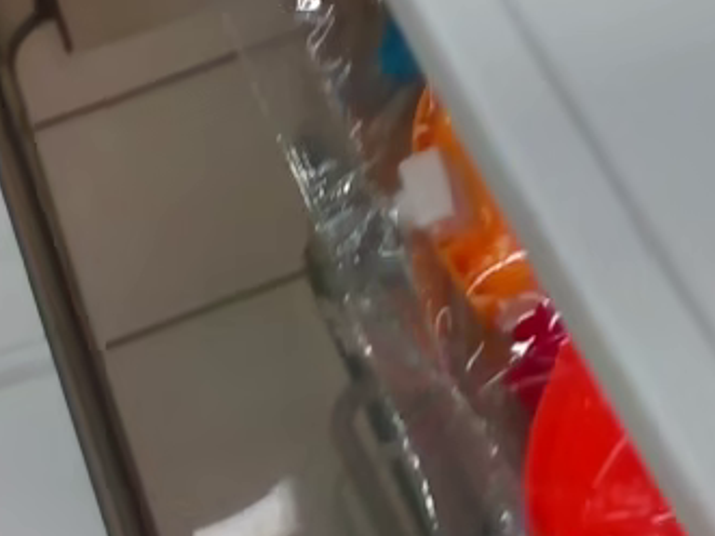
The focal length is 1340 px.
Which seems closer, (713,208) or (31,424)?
(713,208)

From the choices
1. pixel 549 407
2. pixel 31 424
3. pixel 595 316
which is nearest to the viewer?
pixel 595 316

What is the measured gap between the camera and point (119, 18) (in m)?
0.316

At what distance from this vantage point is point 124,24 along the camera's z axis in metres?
0.318

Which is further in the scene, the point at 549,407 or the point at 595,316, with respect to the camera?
the point at 549,407

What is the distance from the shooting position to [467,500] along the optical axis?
10.38 inches

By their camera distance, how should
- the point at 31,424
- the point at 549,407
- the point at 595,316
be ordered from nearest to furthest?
the point at 595,316 < the point at 549,407 < the point at 31,424

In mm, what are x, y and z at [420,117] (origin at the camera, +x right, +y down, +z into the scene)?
(13, -31, 281)

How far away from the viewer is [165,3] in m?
0.315

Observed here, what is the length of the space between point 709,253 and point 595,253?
0.017 meters

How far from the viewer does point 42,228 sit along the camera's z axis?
235 millimetres

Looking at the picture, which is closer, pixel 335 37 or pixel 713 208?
pixel 713 208

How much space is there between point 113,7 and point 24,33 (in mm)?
22

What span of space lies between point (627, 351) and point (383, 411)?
7.8 centimetres

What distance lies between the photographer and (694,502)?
197 millimetres

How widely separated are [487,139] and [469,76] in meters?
0.011

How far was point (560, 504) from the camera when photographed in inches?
9.93

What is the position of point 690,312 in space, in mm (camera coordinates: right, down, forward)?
(49, 7, 208)

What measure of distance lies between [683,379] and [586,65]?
5.5 centimetres

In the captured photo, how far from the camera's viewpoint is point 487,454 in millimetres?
266

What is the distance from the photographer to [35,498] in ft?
1.582

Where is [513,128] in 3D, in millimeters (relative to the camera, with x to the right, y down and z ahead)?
(24, -22, 218)
